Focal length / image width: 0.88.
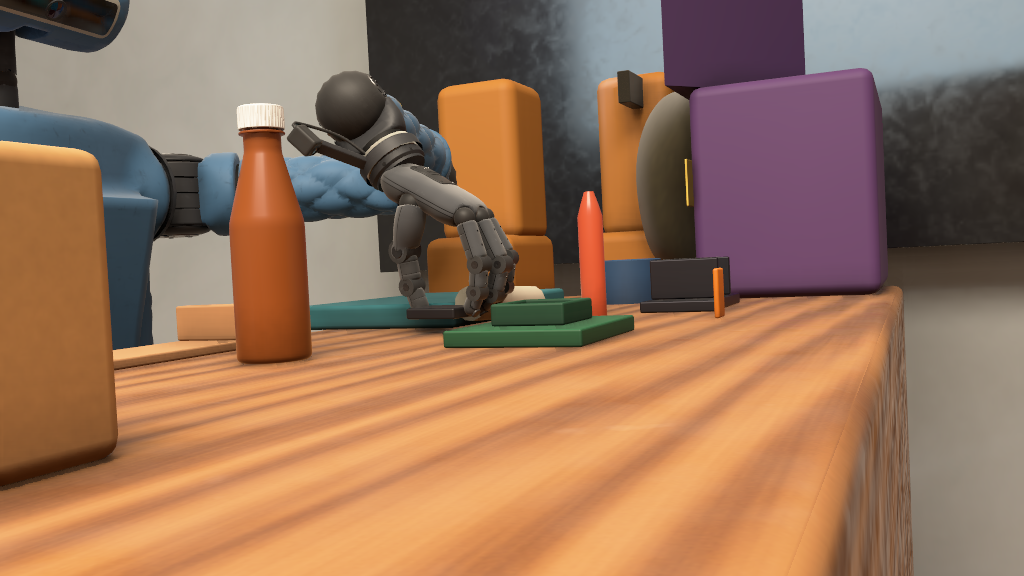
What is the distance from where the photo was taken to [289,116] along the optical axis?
2274 mm

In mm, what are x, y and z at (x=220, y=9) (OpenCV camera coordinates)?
(-755, -721, 2346)

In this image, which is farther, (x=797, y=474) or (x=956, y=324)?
(x=956, y=324)

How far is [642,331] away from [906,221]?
1.028 metres

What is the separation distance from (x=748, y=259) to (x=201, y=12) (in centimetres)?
180.3

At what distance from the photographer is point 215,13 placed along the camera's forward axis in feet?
7.720

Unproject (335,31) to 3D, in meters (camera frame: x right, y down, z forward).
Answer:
(-0.430, -0.625, 2.206)

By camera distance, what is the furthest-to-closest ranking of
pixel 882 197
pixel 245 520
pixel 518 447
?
pixel 882 197
pixel 518 447
pixel 245 520

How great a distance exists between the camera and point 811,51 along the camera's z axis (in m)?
1.621

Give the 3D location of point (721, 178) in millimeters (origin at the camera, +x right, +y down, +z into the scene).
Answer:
(262, -137, 1134)

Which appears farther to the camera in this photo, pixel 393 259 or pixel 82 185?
pixel 393 259

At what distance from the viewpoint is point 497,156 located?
1.317 meters

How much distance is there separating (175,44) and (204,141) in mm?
277

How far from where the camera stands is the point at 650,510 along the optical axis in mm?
223

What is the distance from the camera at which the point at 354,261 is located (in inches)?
87.25

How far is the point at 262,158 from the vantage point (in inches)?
24.67

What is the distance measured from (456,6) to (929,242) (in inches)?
40.90

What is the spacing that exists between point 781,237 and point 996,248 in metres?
0.774

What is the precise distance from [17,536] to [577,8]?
5.586 ft

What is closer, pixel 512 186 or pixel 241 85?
pixel 512 186

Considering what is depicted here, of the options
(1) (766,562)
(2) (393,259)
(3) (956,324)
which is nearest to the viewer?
(1) (766,562)

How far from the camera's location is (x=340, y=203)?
3.806ft

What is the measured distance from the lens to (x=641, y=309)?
3.139 ft
